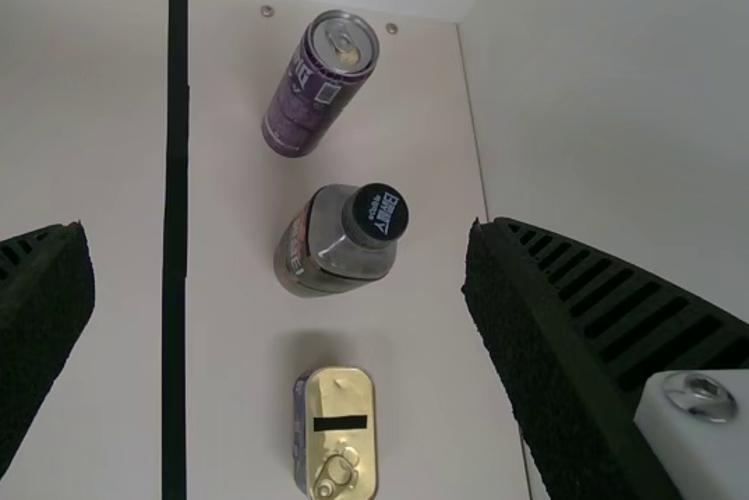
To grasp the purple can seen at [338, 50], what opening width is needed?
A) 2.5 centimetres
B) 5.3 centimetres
B) 5.3 centimetres
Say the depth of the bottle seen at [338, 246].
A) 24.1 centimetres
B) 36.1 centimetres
B) 36.1 centimetres
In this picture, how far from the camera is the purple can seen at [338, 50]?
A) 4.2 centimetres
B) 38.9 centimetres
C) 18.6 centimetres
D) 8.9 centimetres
B) 38.9 centimetres
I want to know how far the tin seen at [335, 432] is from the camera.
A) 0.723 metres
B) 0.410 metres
B) 0.410 metres
